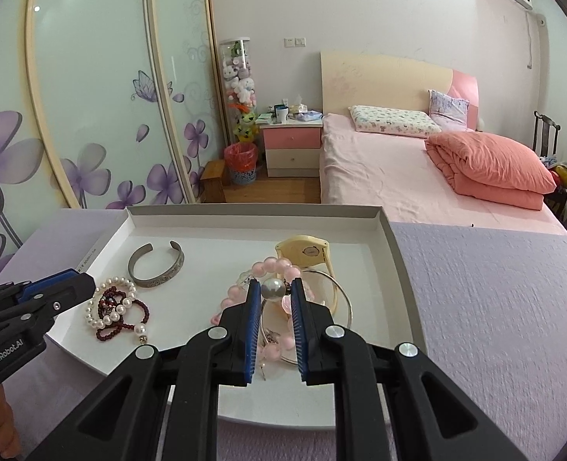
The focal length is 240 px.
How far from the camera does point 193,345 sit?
0.218 ft

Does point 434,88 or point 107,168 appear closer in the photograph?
point 107,168

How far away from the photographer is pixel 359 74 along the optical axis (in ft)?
5.098

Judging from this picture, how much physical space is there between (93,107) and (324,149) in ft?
4.185

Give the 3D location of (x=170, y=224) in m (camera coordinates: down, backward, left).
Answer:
(-0.008, -0.281, 0.143)

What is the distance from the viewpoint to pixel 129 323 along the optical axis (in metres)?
0.179

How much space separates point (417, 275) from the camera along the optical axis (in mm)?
210

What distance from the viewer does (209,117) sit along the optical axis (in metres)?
1.714

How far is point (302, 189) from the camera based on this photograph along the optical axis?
1760mm

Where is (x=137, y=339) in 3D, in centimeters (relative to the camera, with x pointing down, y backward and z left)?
(9.7, -16.7, 12.8)

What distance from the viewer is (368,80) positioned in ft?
5.157

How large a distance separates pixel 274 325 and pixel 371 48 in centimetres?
212.7

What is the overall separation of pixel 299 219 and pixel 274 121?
1653 mm

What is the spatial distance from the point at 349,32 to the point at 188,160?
163.1cm

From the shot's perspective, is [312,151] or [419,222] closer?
[419,222]

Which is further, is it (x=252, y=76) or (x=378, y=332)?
(x=252, y=76)

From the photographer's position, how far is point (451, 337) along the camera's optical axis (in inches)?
6.00

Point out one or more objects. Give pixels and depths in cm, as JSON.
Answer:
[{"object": "pearl", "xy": [273, 289], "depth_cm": 12.4}]
